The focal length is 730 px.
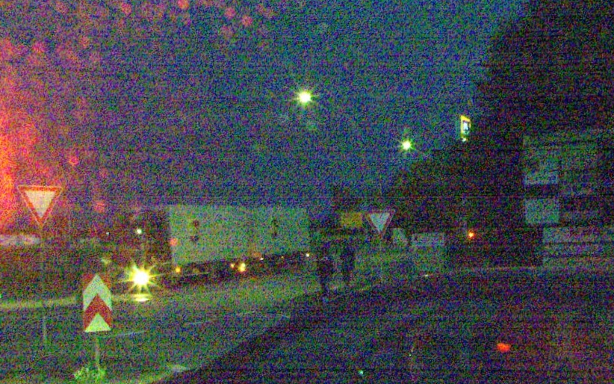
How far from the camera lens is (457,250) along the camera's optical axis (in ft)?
159

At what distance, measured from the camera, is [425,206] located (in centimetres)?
5602

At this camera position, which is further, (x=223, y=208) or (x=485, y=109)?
(x=223, y=208)

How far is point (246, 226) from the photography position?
42.1 meters

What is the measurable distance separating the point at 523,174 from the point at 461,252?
22933mm

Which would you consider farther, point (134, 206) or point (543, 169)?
point (134, 206)

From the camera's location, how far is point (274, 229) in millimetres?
45424

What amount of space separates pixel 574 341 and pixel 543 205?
23981mm

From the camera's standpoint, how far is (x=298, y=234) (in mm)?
48598

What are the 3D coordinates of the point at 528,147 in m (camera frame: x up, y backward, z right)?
(1.47, -26.01, 7.84)

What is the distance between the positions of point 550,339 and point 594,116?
25.0 m

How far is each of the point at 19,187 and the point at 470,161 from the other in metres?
16.9

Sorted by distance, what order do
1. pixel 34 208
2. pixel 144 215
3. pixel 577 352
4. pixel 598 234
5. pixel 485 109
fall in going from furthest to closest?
pixel 144 215 > pixel 485 109 > pixel 598 234 > pixel 34 208 > pixel 577 352

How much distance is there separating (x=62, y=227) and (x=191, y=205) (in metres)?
8.90

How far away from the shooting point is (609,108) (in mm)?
24904

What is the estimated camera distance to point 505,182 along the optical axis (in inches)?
1069

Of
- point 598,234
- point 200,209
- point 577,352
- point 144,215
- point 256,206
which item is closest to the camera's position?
point 577,352

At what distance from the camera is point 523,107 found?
27.3 m

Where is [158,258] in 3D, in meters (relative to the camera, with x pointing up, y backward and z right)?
(-3.02, -34.19, -6.90)

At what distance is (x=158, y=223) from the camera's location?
114ft

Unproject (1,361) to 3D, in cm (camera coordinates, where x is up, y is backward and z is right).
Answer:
(-258, -1152, -484)

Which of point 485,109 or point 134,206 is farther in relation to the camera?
point 134,206

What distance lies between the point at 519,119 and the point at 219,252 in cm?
1846
